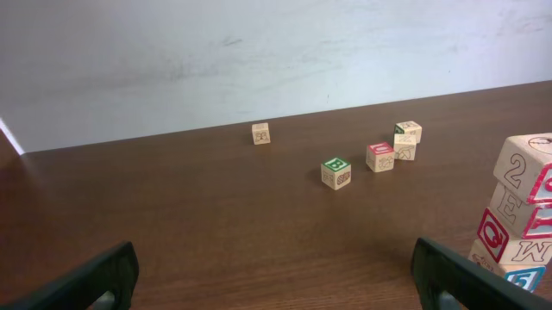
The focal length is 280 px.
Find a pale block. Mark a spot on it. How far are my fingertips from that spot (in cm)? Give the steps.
Where the fingertips would meet: at (273, 254), depth: about 9.5 cm
Pale block: at (523, 164), depth: about 16.2 cm
Ahead = object depth - fingertip depth = 16.2 - 9.5 = 6.7 cm
Right of the fingertips: about 14.6 cm
Down from the fingertips: about -2.9 cm
Distance = sqrt(ahead^2 + right^2 + down^2) = sqrt(6.7^2 + 14.6^2 + (-2.9)^2) = 16.3 cm
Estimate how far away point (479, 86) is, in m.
0.624
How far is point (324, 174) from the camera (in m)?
0.392
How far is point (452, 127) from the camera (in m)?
0.499
